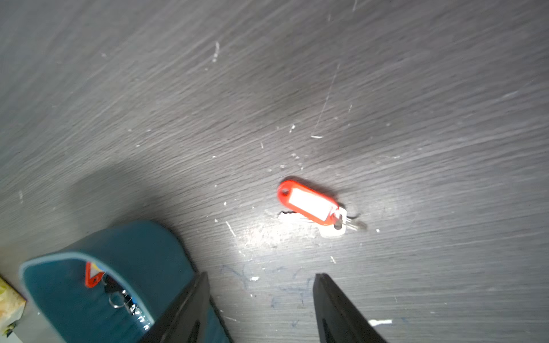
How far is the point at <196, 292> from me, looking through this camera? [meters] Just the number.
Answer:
0.079
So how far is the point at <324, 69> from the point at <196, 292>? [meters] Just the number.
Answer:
0.133
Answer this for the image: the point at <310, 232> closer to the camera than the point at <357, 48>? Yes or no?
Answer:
no
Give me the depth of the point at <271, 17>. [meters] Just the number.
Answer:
0.121
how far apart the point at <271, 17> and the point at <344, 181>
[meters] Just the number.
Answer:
0.113
